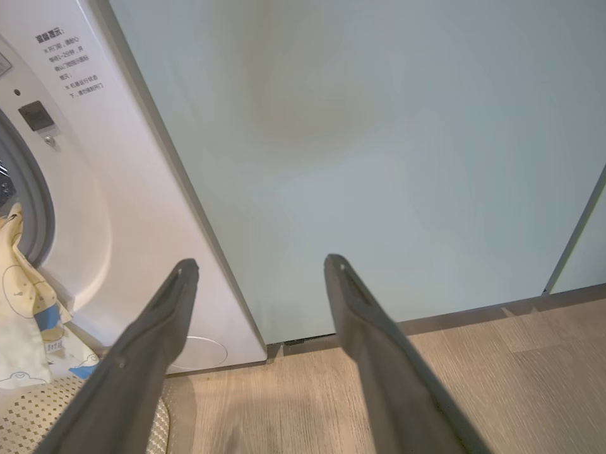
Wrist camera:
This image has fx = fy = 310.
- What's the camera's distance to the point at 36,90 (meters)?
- About 0.222m.
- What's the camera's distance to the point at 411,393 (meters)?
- About 0.067m.
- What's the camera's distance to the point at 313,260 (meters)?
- About 0.372m.
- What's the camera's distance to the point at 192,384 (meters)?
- About 0.530m.
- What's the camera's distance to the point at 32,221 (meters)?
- About 0.299m.
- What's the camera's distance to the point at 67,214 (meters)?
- About 0.303m.
